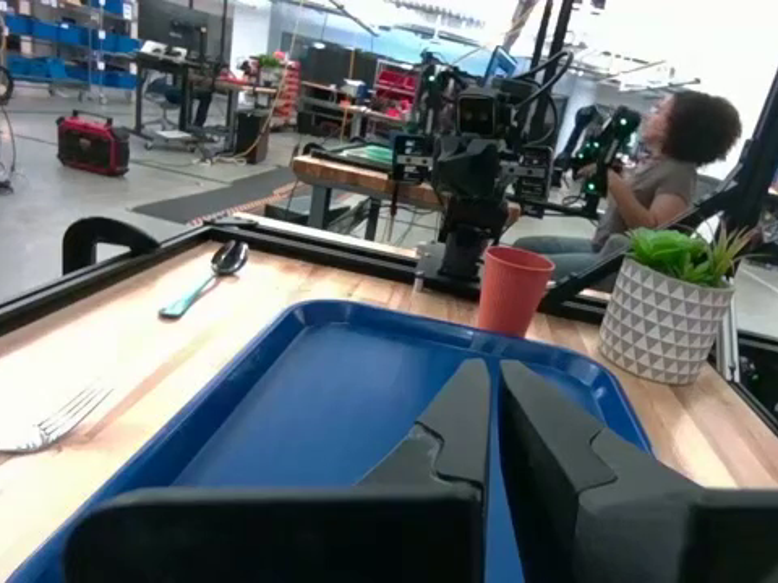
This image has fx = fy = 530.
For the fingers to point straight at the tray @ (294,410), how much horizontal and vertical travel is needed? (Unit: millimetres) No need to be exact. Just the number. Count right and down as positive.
[-139, +170]
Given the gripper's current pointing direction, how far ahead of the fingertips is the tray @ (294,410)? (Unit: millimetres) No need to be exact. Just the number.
259
